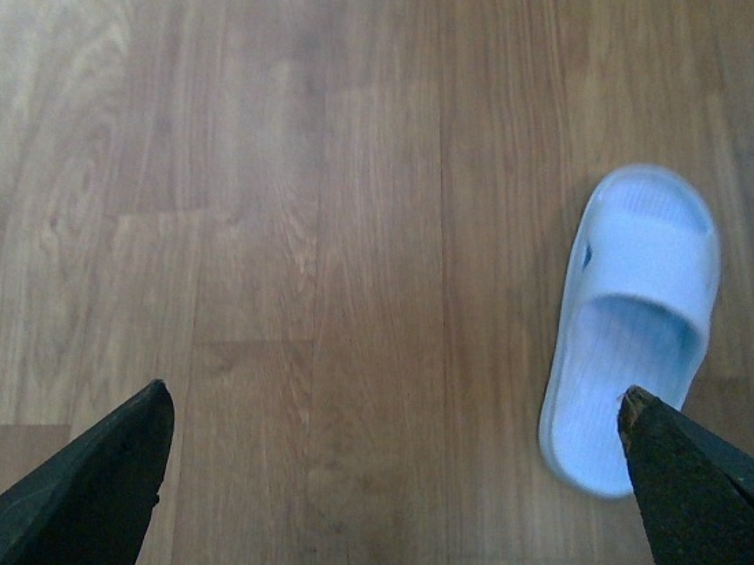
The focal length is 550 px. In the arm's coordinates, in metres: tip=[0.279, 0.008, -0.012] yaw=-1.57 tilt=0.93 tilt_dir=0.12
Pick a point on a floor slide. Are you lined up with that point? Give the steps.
Floor slide: at (637, 319)
Where the gripper would land if lowered vertically: (414, 485)
Gap right in the picture ≈ 0.164 m
Gap up in the picture ≈ 0.111 m
Picture right, in the arm's axes = (cos(yaw), sin(yaw)) = (cos(-1.57), sin(-1.57)) = (0.001, -1.000)
Picture up, in the arm's axes = (-sin(yaw), cos(yaw)) = (1.000, 0.001)
Move = gap right · picture right + gap up · picture up = 0.164 · (0.001, -1.000) + 0.111 · (1.000, 0.001) = (0.111, -0.164) m
New position = tip + move = (0.279, 0.008) + (0.111, -0.164) = (0.390, -0.156) m
Length of the move = √(0.111² + (-0.164)²) = 0.198 m
Lined up (within 0.02 m)? 0.198 ≥ 0.02, so no
